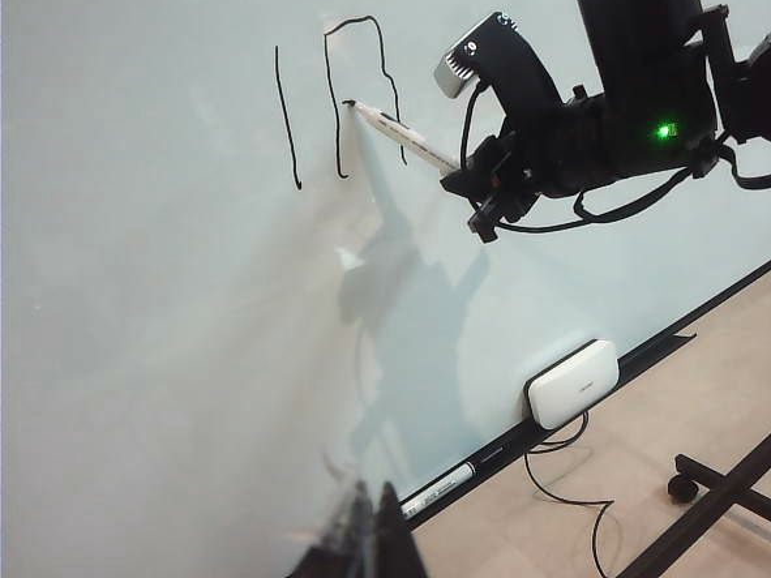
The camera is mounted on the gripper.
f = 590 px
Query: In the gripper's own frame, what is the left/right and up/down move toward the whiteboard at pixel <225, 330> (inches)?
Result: 6.3 in left; 7.8 in down.
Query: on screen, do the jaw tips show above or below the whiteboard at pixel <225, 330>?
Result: Below.
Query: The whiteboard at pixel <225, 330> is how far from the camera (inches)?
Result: 18.9 in.
